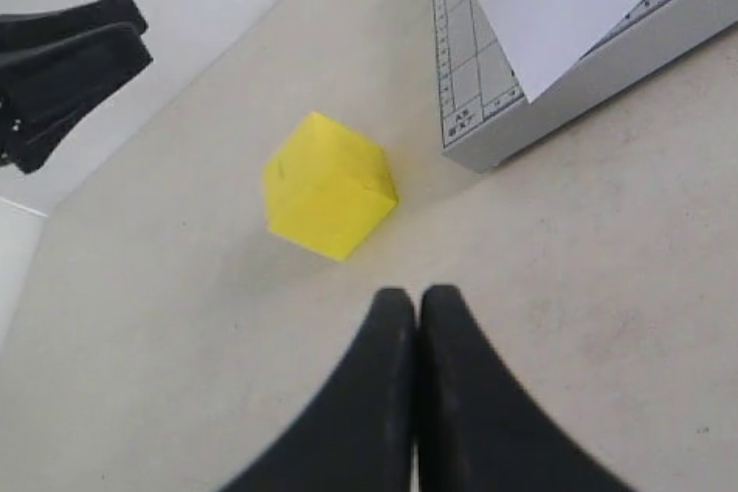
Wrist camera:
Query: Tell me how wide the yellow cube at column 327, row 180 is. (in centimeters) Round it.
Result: Approximately 8 centimeters.
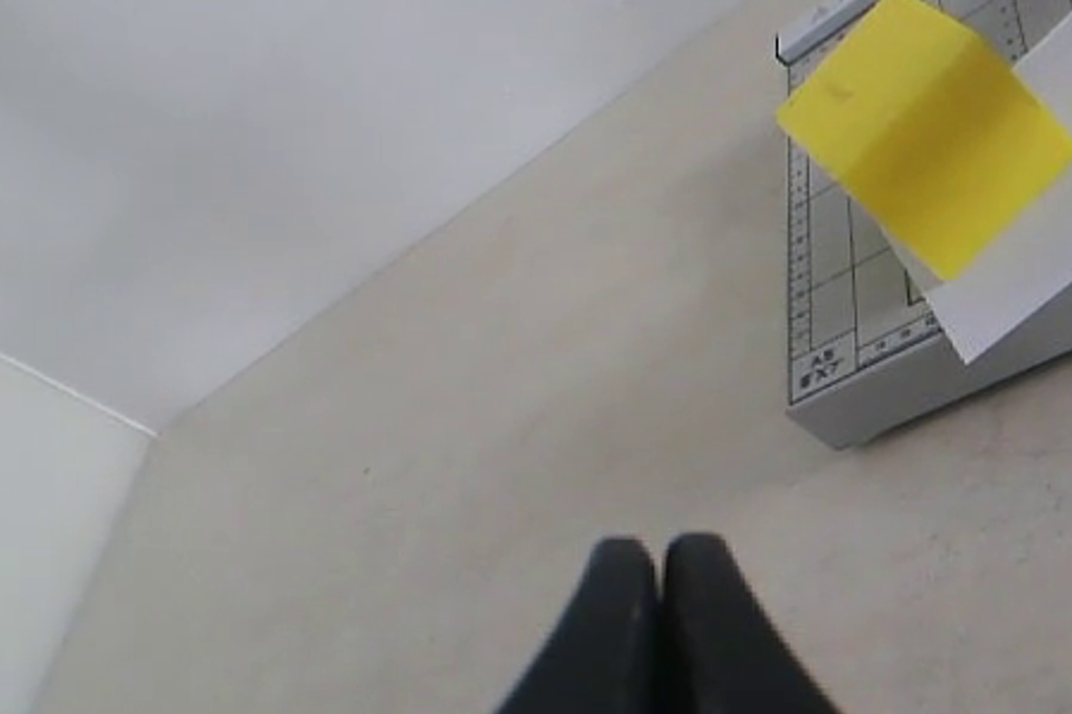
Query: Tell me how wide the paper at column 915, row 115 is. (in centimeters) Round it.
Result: Approximately 8 centimeters.
